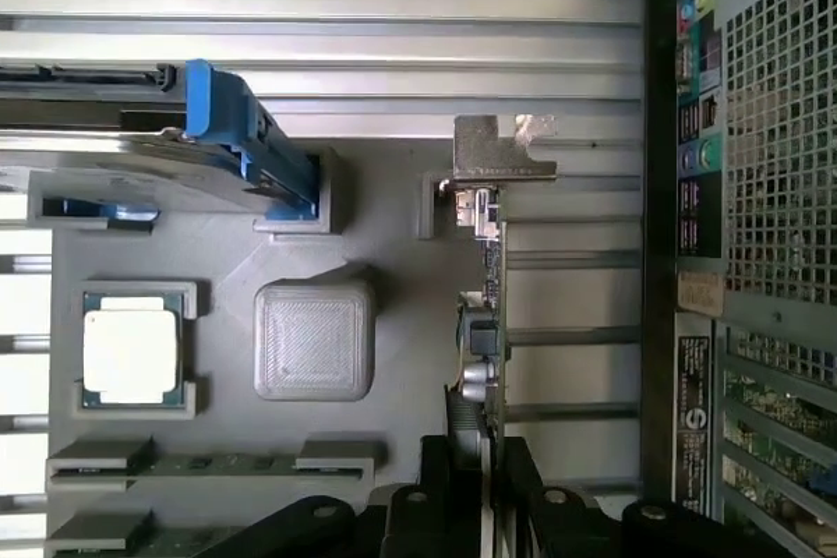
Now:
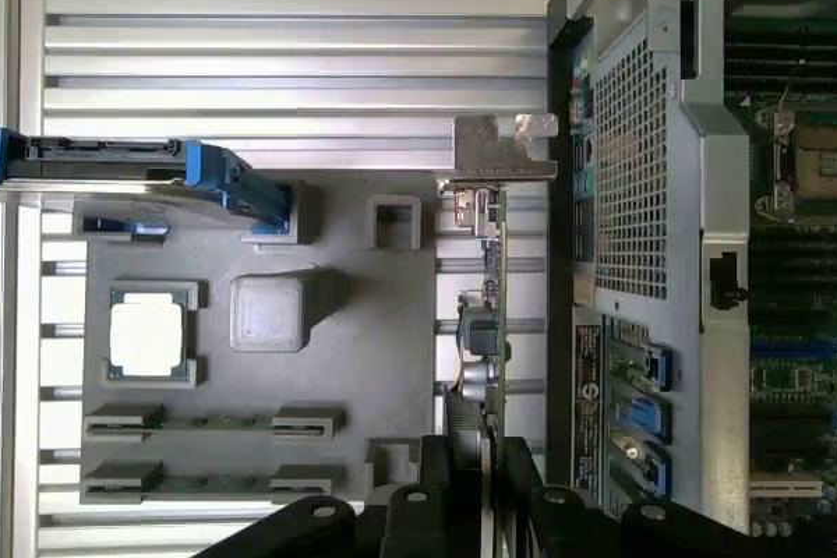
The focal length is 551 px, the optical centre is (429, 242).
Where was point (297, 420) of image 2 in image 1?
[328, 461]
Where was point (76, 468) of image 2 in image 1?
[41, 518]
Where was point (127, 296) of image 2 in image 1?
[105, 300]
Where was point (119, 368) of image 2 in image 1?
[95, 395]
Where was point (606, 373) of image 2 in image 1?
[717, 396]
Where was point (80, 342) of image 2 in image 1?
[45, 358]
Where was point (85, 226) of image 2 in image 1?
[46, 209]
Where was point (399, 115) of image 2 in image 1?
[452, 69]
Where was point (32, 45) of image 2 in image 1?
out of view
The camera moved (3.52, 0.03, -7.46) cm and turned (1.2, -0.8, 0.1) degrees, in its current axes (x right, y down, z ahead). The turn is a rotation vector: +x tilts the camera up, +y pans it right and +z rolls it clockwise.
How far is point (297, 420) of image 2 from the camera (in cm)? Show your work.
Same point in image 1: (328, 461)
Lens distortion: small
With the camera's turn undone = (328, 461) rotated by (-1.2, 0.8, -0.1) degrees = (335, 474)
Shift in y = 474 - 420 = 54 px
Pixels from centre = 474 - 242 = 232 px
Depth = (focal length * move down - pixels from centre * move ahead) / shift = (551 * 0.03 - 232 * (-7.46)) / 54 = (16.53 - (-1730.72)) / 54 = 1747.25 / 54 = 32.4 cm
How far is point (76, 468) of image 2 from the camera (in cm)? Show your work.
Same point in image 1: (41, 518)
Lens distortion: small
With the camera's turn undone = (41, 518) rotated by (-1.2, 0.8, -0.1) degrees = (49, 530)
Shift in y = 530 - 468 = 62 px
Pixels from centre = 530 - 242 = 288 px
Depth = (focal length * move down - pixels from centre * move ahead) / shift = (551 * 0.03 - 288 * (-7.46)) / 62 = (16.53 - (-2148.48)) / 62 = 2165.01 / 62 = 34.9 cm
